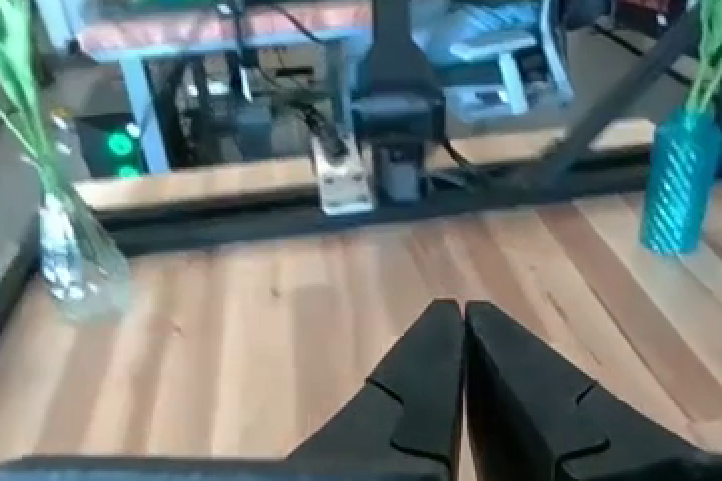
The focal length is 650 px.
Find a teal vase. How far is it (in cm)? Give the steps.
Location: (683, 187)
Edge pixels: (670, 256), (694, 111)
Size in pixels = √((694 - 670)² + (256 - 111)²) = 147 px
Actual size ≈ 13.5 cm
Depth = focal length × actual size / size in pixels = 650 × 13.5 / 147 = 59.7 cm
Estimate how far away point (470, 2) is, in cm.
187.7
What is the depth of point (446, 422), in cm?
6.4
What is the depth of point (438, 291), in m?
0.57
